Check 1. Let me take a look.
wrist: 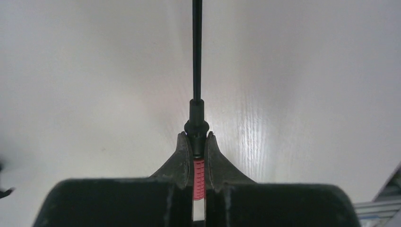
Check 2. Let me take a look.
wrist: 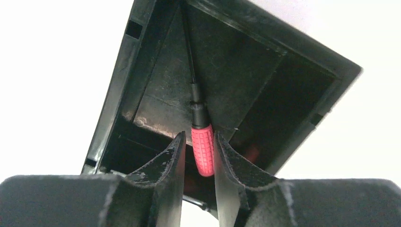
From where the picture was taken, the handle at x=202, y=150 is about 196 millimetres away.
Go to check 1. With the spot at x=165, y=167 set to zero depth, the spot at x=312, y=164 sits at 228 millimetres.
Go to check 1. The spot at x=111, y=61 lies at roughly 192 millimetres from the camera.
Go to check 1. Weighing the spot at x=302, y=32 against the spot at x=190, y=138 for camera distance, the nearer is the spot at x=190, y=138.
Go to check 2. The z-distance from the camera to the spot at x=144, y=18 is 106 millimetres.
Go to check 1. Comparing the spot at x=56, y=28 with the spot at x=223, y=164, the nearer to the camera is the spot at x=223, y=164.
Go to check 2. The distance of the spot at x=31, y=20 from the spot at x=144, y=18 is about 130 millimetres.
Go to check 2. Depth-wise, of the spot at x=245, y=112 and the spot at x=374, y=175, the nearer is the spot at x=245, y=112.
